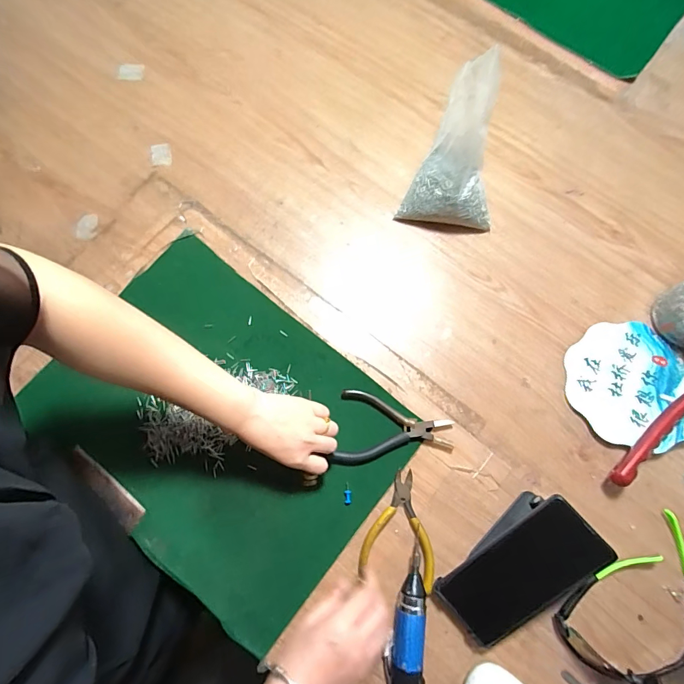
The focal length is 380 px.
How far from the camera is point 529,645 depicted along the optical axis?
1.369 ft

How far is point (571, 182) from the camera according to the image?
1.851ft

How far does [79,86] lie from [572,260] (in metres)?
0.795

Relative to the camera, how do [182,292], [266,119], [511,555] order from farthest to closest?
1. [266,119]
2. [182,292]
3. [511,555]

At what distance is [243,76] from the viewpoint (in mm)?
619

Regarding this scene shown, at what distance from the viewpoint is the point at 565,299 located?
517 mm

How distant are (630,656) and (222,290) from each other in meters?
0.637

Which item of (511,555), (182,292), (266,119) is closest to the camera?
(511,555)

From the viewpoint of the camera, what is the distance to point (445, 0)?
657 millimetres

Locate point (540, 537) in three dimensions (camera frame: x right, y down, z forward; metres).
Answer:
(0.199, 0.197, 0.384)

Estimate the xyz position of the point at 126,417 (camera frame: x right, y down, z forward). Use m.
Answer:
(-0.283, 0.099, 0.501)

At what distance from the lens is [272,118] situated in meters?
0.597

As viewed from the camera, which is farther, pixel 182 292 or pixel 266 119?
pixel 266 119

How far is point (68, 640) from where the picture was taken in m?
0.226

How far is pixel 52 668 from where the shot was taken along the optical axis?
0.675 feet

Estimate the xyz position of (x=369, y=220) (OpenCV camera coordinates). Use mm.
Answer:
(40, -177, 554)

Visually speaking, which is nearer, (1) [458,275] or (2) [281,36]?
(1) [458,275]

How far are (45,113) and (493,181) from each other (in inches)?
27.09

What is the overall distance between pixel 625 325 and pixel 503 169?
0.277 m

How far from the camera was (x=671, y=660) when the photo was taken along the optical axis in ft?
1.344

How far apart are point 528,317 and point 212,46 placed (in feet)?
2.171

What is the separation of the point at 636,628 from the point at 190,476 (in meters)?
0.530
